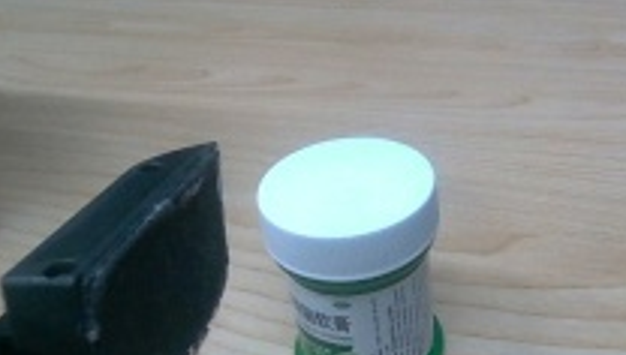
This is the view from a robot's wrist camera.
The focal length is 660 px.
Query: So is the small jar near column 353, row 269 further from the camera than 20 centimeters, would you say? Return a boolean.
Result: False
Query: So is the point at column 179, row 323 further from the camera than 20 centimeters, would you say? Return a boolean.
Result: False
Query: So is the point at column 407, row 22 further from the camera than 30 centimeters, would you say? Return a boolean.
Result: True
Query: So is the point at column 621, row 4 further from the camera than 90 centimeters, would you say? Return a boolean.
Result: False
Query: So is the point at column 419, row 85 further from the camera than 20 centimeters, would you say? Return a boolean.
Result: True
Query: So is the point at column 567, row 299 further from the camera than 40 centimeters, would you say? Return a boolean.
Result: False
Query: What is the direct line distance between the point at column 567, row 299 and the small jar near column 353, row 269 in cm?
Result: About 7.9 centimeters.
